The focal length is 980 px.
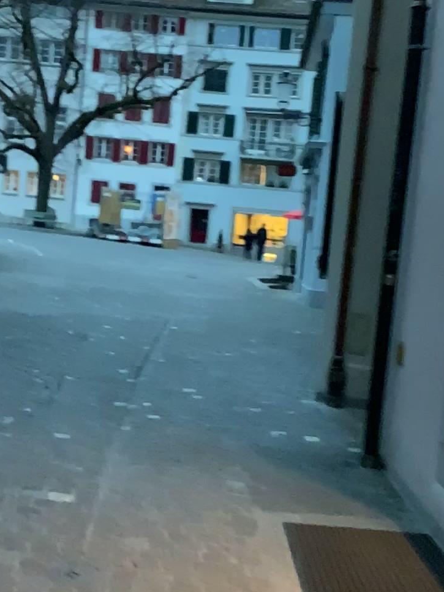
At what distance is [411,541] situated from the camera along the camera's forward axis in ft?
13.4

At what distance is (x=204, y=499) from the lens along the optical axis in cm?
439

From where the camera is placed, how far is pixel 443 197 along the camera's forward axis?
449 centimetres

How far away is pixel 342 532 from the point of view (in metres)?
4.12
